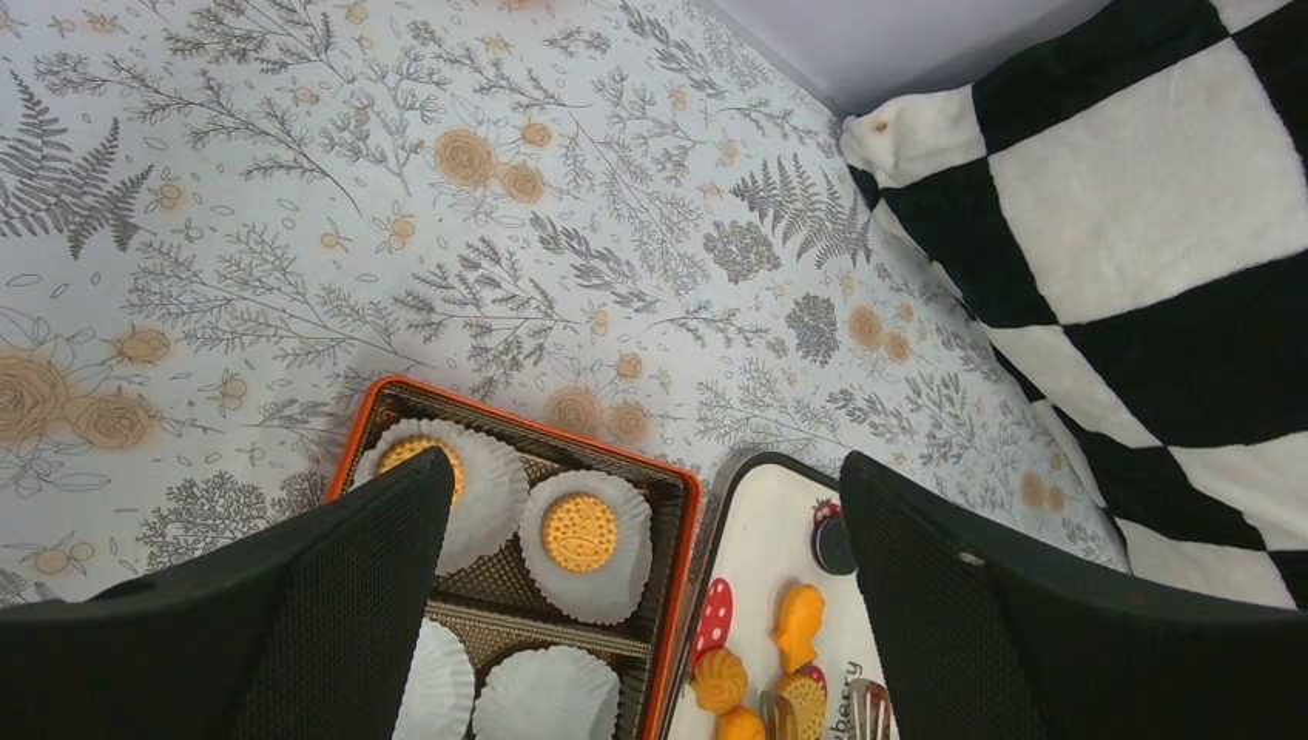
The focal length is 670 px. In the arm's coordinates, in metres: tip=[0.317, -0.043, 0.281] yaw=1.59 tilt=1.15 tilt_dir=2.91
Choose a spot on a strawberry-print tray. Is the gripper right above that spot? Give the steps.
Strawberry-print tray: pixel (782, 494)
Going straight down, the gripper lands at: (423, 495)
Offset right in the picture ≈ 0.264 m
Offset up in the picture ≈ 0.008 m
Picture right, in the arm's axes = (cos(yaw), sin(yaw)) = (cos(1.59), sin(1.59)) = (-0.019, 1.000)
Picture up, in the arm's axes = (-sin(yaw), cos(yaw)) = (-1.000, -0.019)
Move = offset right × picture right + offset up × picture up = 0.264 × (-0.019, 1.000) + 0.008 × (-1.000, -0.019) = (-0.013, 0.264) m
New position = tip + move = (0.317, -0.043) + (-0.013, 0.264) = (0.304, 0.221) m
Length of the move = √((-0.013)² + 0.264²) = 0.264 m
Lined up (within 0.02 m)? 0.264 ≥ 0.02, so no
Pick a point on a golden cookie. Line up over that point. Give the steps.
Golden cookie: pixel (579, 524)
Going straight down, the gripper lands at: (423, 495)
Offset right in the picture ≈ 0.090 m
Offset up in the picture ≈ -0.016 m
Picture right, in the arm's axes = (cos(yaw), sin(yaw)) = (cos(1.59), sin(1.59)) = (-0.019, 1.000)
Picture up, in the arm's axes = (-sin(yaw), cos(yaw)) = (-1.000, -0.019)
Move = offset right × picture right + offset up × picture up = 0.090 × (-0.019, 1.000) + (-0.016) × (-1.000, -0.019) = (0.014, 0.090) m
New position = tip + move = (0.317, -0.043) + (0.014, 0.090) = (0.331, 0.047) m
Length of the move = √(0.014² + 0.090²) = 0.091 m
Already lined up (within 0.02 m)? 0.091 ≥ 0.02, so no
